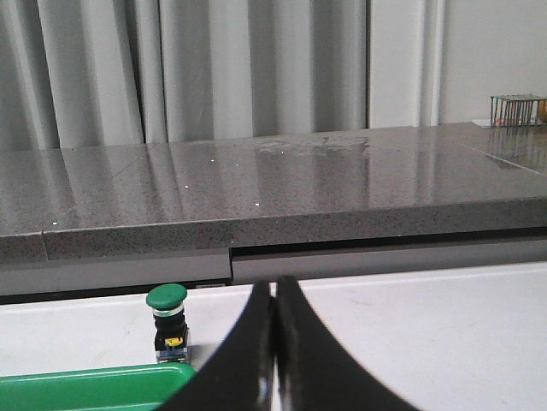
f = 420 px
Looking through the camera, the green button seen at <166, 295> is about 15.8 in away.
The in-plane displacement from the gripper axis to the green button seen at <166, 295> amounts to 4.1 in left and 6.2 in down.
